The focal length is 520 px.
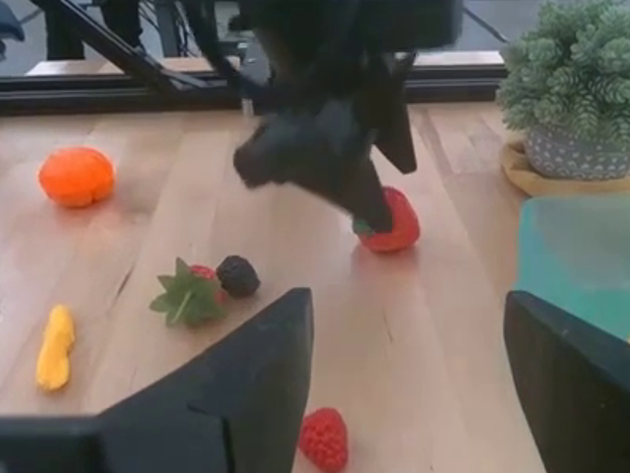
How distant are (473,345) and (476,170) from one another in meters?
0.211

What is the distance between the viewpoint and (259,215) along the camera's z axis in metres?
0.407

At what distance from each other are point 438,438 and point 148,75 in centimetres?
47.8

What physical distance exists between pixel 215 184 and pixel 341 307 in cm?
18.4

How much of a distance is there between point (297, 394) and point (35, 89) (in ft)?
2.010

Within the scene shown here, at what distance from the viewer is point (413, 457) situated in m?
0.236

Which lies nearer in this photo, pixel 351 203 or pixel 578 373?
pixel 578 373

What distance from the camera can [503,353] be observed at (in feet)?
0.927

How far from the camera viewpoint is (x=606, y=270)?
313 millimetres

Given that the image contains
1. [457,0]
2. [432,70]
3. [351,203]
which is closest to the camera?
[457,0]

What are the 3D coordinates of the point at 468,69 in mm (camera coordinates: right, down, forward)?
(193, -209, 624)

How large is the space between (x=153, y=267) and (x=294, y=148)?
0.547ft

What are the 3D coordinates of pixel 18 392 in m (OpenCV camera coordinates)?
(-0.152, 0.081, 0.280)

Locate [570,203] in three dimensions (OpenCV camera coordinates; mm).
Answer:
(148, -19, 282)

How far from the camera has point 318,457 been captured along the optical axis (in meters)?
0.229

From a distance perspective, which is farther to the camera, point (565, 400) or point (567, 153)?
point (567, 153)

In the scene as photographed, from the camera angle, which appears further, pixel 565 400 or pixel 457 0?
pixel 457 0

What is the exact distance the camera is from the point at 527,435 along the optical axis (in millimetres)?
241

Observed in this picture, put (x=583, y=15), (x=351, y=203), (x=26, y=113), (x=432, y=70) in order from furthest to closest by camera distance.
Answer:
(x=432, y=70) > (x=26, y=113) > (x=583, y=15) > (x=351, y=203)

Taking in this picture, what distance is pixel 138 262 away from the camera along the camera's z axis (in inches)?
14.35

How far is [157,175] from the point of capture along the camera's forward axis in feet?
1.523

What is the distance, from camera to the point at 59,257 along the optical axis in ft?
1.219

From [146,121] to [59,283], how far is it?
0.845 feet
